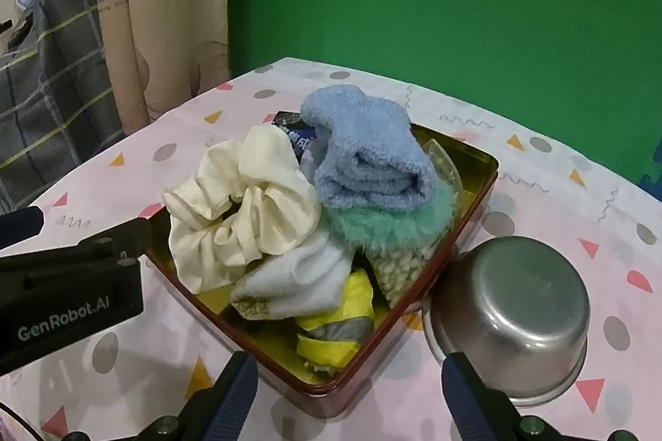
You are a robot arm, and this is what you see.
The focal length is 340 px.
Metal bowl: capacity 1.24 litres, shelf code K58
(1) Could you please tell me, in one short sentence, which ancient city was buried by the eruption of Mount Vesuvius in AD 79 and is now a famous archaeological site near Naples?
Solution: The city was Pompeii.
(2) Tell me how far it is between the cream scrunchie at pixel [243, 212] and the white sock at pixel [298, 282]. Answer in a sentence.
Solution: The distance of the cream scrunchie at pixel [243, 212] from the white sock at pixel [298, 282] is about 48 millimeters.
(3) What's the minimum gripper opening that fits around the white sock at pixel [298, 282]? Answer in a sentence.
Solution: Width-wise, the white sock at pixel [298, 282] comes in at 34 millimeters.
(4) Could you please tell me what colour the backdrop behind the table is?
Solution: The backdrop behind the table is green.
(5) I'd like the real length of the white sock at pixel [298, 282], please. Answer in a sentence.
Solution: The real-world length of the white sock at pixel [298, 282] comes to approximately 70 millimeters.
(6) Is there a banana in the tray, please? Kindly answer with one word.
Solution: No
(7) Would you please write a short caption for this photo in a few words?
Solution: Tray of soft items beside a metal bowl
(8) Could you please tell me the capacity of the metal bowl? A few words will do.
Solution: 1.24 litres
